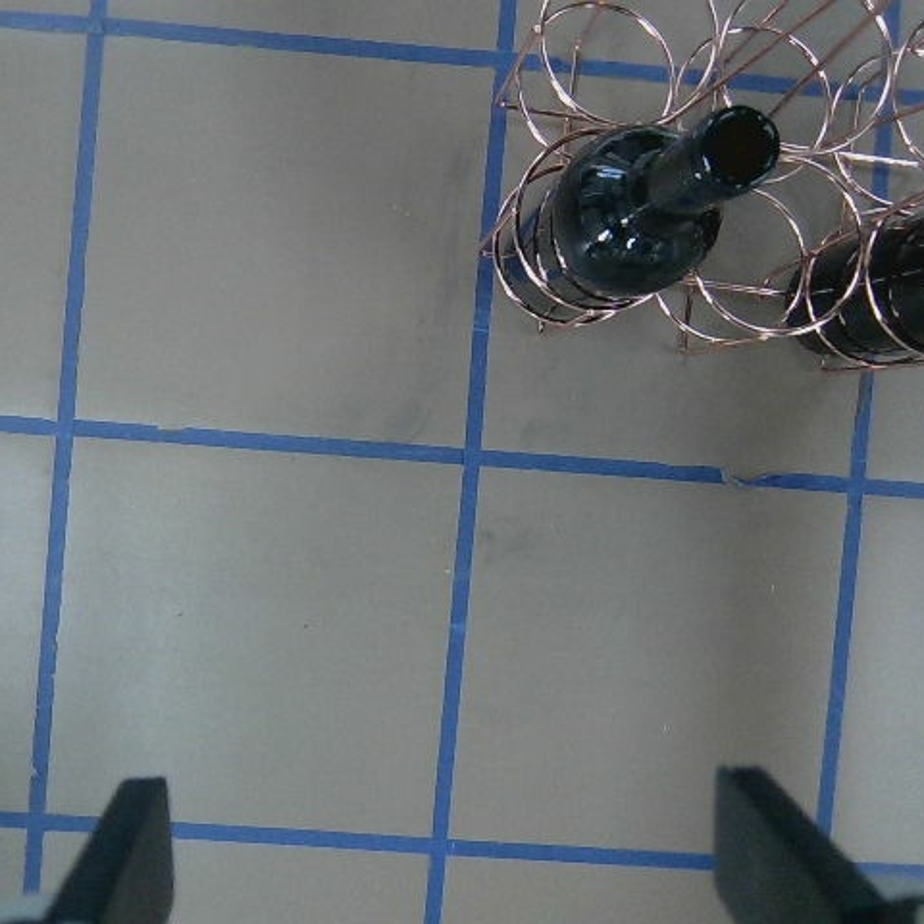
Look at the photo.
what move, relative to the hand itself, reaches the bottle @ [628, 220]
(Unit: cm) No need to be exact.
Right by 9 centimetres, up by 14 centimetres, forward by 21 centimetres.
